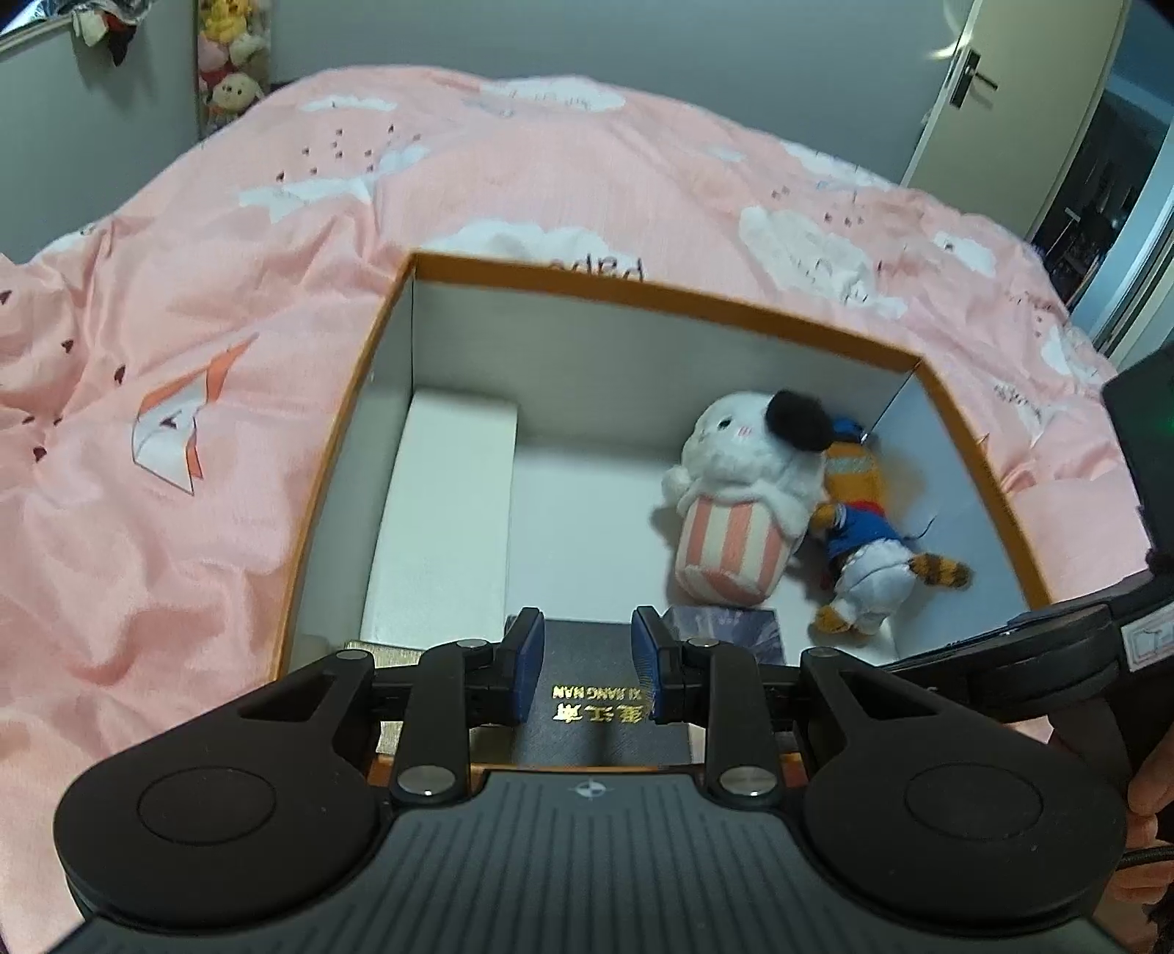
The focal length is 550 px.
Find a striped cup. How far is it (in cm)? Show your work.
Pixel: (739, 508)
Edge pixels: (677, 546), (789, 558)
Size in the image = √((789 − 677)² + (558 − 546)²) = 113 px
True size ≈ 5.4 cm
Depth = focal length × true size ÷ size in the image = 550 × 5.4 ÷ 113 = 26.3 cm
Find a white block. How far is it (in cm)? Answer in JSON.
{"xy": [448, 508], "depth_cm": 24.4}
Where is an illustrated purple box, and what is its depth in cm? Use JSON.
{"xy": [735, 624], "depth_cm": 24.4}
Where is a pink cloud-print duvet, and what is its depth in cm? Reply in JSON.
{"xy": [221, 329], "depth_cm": 30.5}
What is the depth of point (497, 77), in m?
1.375
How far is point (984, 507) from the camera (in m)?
0.226
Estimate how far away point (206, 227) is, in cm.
34.8
